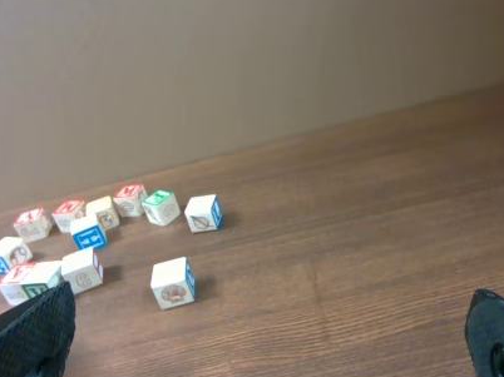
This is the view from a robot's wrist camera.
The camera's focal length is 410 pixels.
Suppose a straight sweep across the picture passes the blue-lettered cube at (x=203, y=209) and then the pale cream cube at (x=83, y=273). Does it end on the right or left side?
1: right
2: left
=> 2
A vertical partition drawn in the image halfway between the blue-lettered cube at (x=203, y=209) and the blue-faced cube at (x=89, y=236) splits the picture in two. Which part holds the blue-lettered cube at (x=203, y=209): left or right?
1: left
2: right
=> 2
